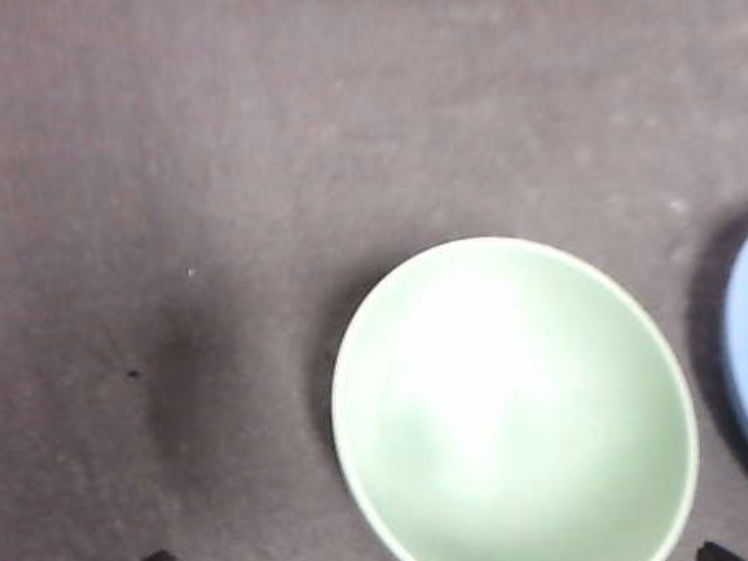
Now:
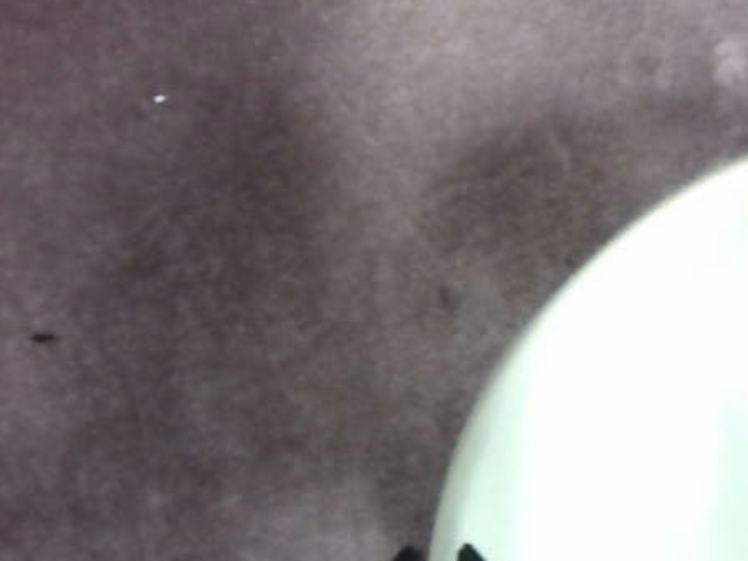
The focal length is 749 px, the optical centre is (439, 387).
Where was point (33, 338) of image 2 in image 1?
[128, 374]
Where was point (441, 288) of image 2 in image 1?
[326, 353]
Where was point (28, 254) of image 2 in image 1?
[128, 336]
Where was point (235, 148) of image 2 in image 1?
[225, 292]
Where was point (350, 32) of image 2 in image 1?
[279, 243]
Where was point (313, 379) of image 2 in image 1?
[262, 394]
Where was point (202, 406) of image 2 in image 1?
[207, 406]
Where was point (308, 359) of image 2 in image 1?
[260, 385]
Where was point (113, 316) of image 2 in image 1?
[166, 364]
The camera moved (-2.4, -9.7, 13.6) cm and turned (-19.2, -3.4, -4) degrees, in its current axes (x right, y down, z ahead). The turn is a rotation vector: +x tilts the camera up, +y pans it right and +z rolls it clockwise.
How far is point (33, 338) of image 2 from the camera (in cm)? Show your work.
Same point in image 1: (128, 374)
Lens distortion: small
Corrected for the turn = (128, 374) rotated by (19.2, 3.4, 4) degrees = (171, 93)
Shift in y = 93 - 338 = -245 px
Pixels from centre = 93 - 387 = -294 px
Depth = (focal length × move down - pixels from centre × move ahead) / shift = (749 × (-9.7) - (-294) × 13.6) / (-245) = (-7265.3 - (-3998.4)) / (-245) = -3266.9 / (-245) = 13.3 cm
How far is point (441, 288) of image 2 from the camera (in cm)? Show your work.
Same point in image 1: (326, 353)
Lens distortion: small
Corrected for the turn = (326, 353) rotated by (19.2, 3.4, 4) degrees = (377, 82)
Shift in y = 82 - 288 = -206 px
Pixels from centre = 82 - 387 = -305 px
Depth = (focal length × move down - pixels from centre × move ahead) / shift = (749 × (-9.7) - (-305) × 13.6) / (-206) = (-7265.3 - (-4148)) / (-206) = -3117.3 / (-206) = 15.1 cm
